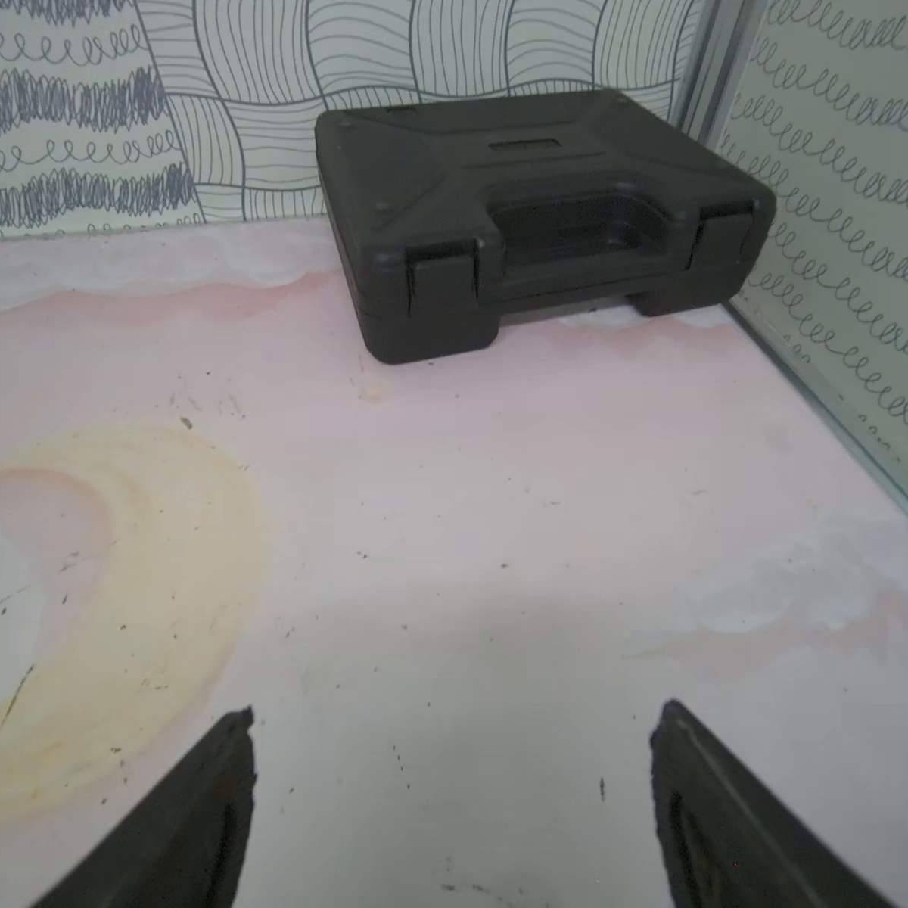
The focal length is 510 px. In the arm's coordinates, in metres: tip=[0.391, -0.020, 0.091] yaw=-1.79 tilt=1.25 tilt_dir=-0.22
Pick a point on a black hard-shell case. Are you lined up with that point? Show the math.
Black hard-shell case: at (536, 221)
Going straight down, the gripper lands at: (443, 827)
Error right in the picture ~ 0.047 m
Error up in the picture ~ 0.258 m
Picture right, in the arm's axes = (cos(yaw), sin(yaw)) = (cos(-1.79), sin(-1.79)) = (-0.217, -0.976)
Picture up, in the arm's axes = (-sin(yaw), cos(yaw)) = (0.976, -0.217)
Move = error right * picture right + error up * picture up = 0.047 * (-0.217, -0.976) + 0.258 * (0.976, -0.217) = (0.242, -0.102) m
Target = tip + move = (0.391, -0.020) + (0.242, -0.102) = (0.633, -0.122) m
Distance to move = sqrt(0.242**2 + (-0.102)**2) = 0.263 m
Lined up (within 0.02 m)? 0.263 >= 0.02, so no
